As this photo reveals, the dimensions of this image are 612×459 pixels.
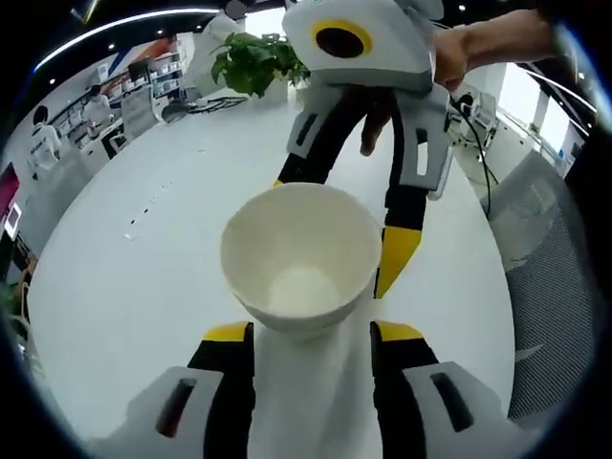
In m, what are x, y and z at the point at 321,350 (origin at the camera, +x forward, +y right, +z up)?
(0.156, 0.010, -0.108)

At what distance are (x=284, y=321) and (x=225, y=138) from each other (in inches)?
19.30

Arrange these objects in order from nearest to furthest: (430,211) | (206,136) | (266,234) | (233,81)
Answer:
(266,234) → (430,211) → (206,136) → (233,81)

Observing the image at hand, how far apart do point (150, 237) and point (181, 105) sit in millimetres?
750

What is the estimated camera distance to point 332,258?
0.392 ft

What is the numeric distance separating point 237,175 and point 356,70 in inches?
11.06

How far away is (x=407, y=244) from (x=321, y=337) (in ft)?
0.38

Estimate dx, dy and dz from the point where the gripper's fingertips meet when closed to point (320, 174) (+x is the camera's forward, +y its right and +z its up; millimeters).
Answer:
(19, 10, 90)

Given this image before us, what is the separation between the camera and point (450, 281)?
0.634 ft

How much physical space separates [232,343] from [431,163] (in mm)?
135

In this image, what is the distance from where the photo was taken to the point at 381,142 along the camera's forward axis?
0.41 metres

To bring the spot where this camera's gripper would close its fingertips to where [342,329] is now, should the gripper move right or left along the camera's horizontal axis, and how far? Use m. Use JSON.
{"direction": "right", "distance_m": 0.032}

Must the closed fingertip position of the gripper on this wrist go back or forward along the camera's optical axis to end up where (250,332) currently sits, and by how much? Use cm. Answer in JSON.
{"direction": "back", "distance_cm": 3.3}

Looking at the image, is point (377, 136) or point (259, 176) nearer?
point (377, 136)

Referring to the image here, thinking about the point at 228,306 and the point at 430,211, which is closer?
the point at 228,306

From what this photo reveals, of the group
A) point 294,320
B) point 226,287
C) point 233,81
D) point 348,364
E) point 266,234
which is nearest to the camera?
point 294,320

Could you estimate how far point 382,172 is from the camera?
32.7 centimetres

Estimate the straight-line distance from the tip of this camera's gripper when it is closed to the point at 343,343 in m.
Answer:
0.07

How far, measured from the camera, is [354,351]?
0.507 feet

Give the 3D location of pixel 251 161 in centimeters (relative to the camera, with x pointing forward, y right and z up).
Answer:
(35.0, -11.0, 12.5)

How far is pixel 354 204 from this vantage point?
10.1 cm

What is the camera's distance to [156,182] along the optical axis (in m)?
0.33

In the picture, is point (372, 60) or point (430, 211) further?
point (430, 211)

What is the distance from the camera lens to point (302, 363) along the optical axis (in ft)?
0.48

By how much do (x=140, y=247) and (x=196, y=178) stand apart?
16.4 cm

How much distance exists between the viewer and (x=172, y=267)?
0.21 meters

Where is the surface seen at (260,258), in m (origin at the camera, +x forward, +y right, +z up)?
(0.108, -0.028, -0.017)
